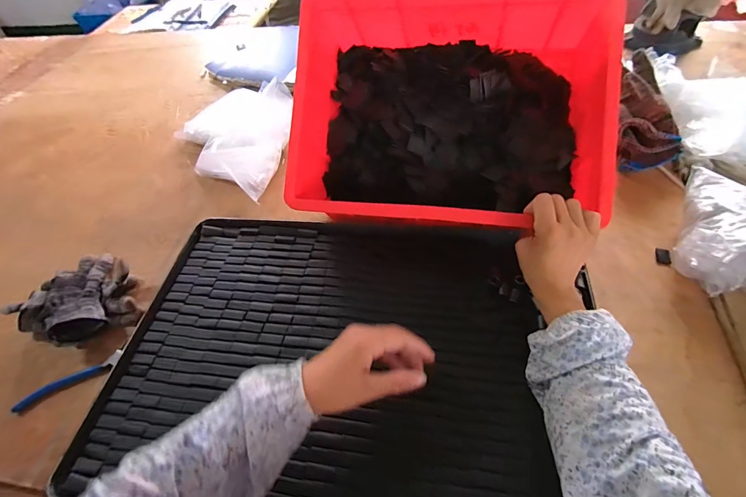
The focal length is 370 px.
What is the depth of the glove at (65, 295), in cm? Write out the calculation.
Endpoints: (19, 331), (128, 267)
Actual size ≈ 18.5 cm
Size in pixels = sqrt((128 - 19)^2 + (331 - 267)^2) = 126 px
Depth = focal length * actual size / size in pixels = 370 * 18.5 / 126 = 54.3 cm
